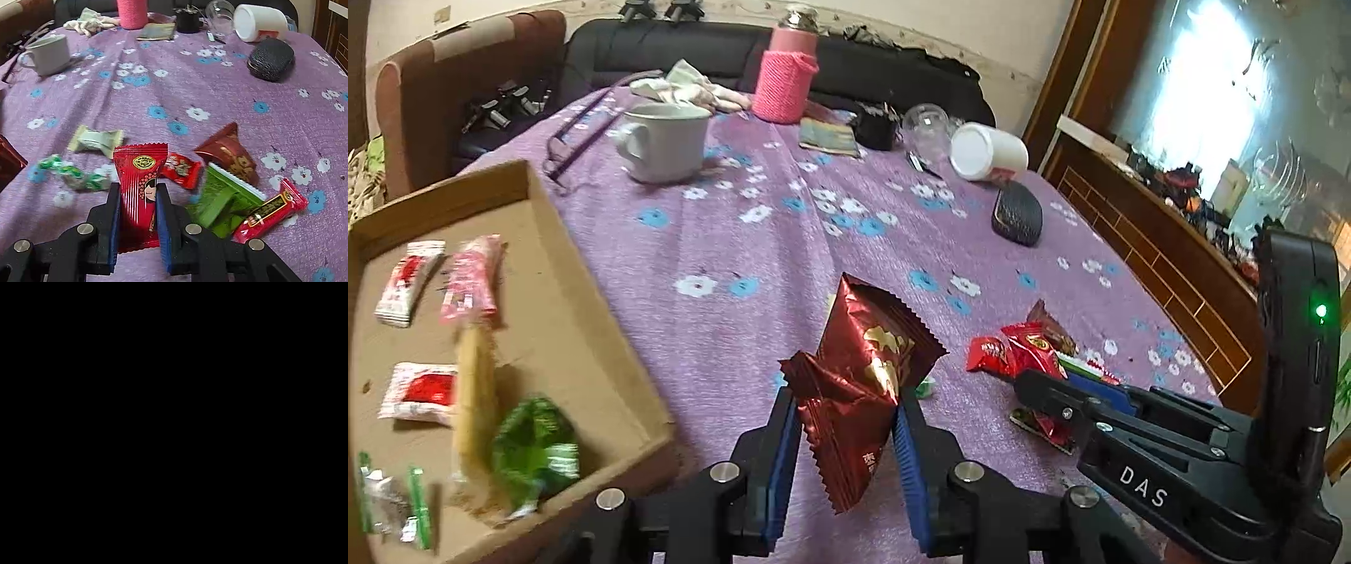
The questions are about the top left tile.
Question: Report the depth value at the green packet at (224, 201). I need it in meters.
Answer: 0.138 m

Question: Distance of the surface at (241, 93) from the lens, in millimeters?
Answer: 275 mm

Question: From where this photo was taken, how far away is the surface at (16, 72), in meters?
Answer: 0.354 m

